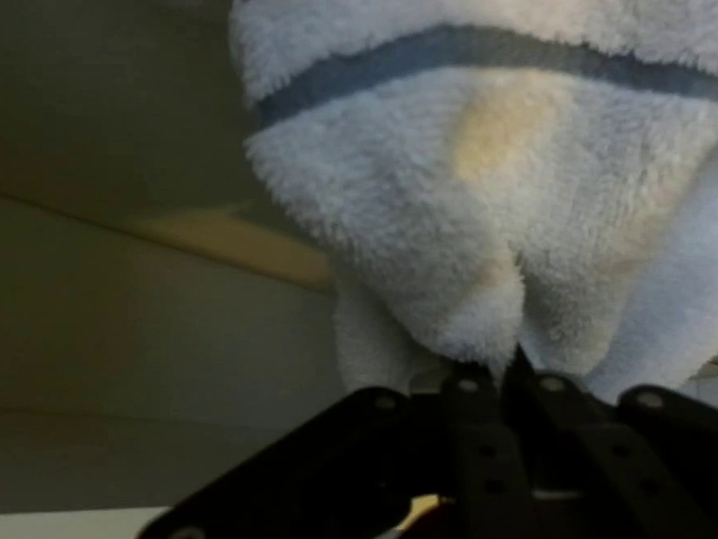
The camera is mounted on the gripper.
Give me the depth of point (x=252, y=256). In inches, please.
21.8

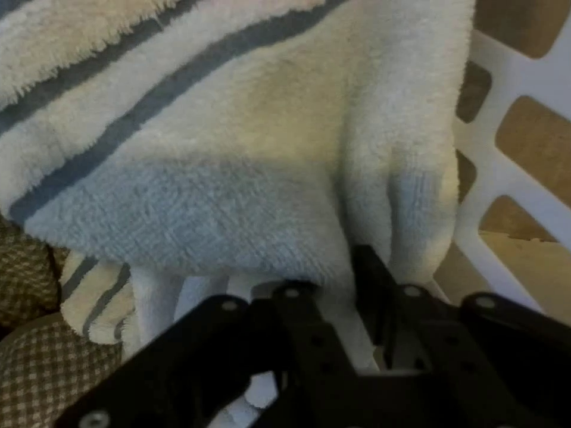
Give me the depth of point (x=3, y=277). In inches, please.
9.6

